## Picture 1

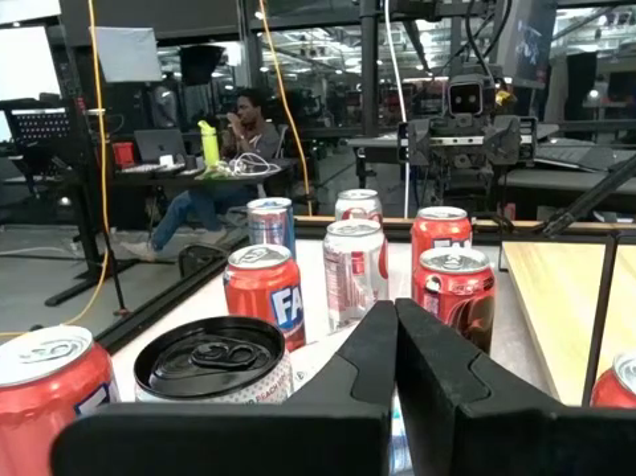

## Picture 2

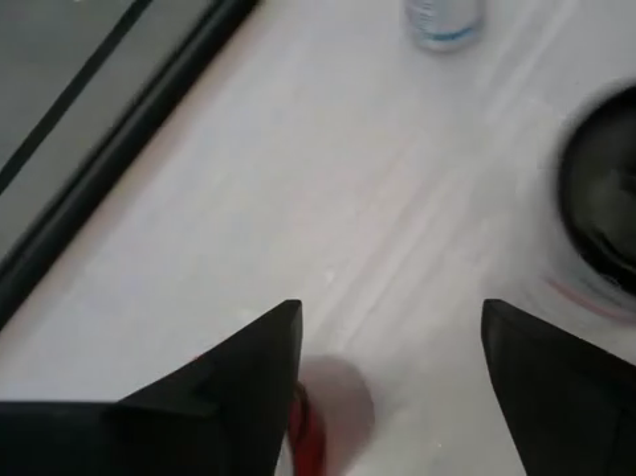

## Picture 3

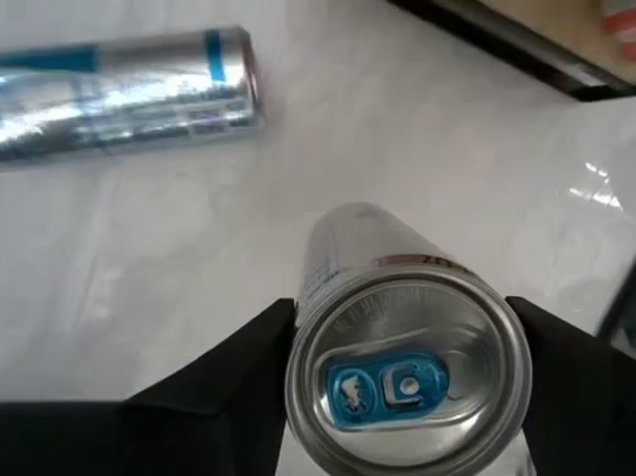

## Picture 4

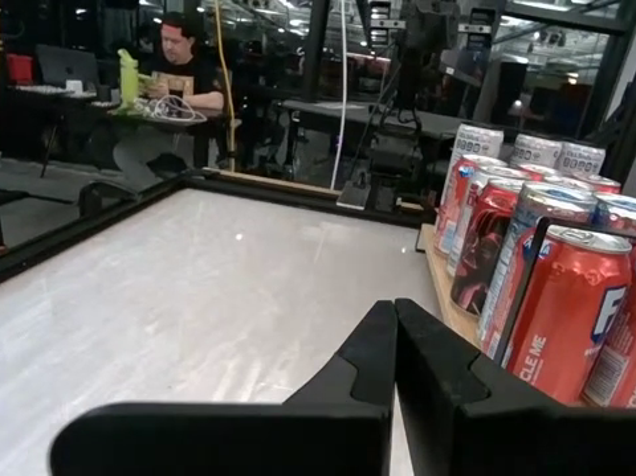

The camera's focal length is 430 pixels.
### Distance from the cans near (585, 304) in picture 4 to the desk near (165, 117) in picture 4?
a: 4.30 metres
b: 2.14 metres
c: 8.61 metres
b

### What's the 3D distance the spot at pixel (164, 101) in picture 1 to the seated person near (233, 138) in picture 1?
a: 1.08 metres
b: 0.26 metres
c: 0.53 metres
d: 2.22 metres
a

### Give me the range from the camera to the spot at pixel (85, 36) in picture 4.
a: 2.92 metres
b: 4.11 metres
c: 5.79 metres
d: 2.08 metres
a

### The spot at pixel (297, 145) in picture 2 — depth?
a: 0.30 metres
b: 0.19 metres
a

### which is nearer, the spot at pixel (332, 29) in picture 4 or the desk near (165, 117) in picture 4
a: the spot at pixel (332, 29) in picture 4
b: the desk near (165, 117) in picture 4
a

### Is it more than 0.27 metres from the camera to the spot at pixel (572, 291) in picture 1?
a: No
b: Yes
b

